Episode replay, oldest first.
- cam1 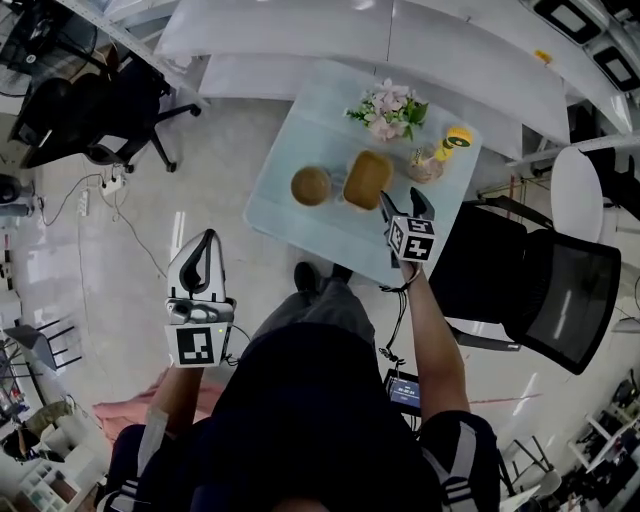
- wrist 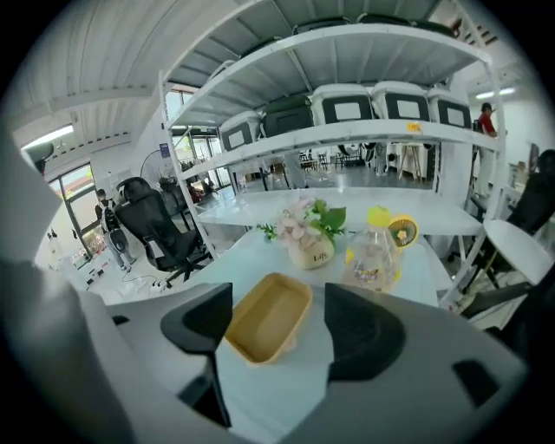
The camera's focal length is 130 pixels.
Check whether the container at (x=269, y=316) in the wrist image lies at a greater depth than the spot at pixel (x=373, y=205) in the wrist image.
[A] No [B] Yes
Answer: A
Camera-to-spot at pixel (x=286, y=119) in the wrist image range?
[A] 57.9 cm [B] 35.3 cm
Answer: A
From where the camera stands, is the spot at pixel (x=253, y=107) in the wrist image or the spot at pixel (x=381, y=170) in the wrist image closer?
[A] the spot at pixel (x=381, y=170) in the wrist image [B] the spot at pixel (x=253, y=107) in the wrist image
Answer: B
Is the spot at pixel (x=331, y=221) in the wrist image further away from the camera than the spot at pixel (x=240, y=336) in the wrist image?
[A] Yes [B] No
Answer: A
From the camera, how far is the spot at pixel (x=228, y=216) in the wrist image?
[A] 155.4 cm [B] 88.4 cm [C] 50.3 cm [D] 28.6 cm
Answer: B
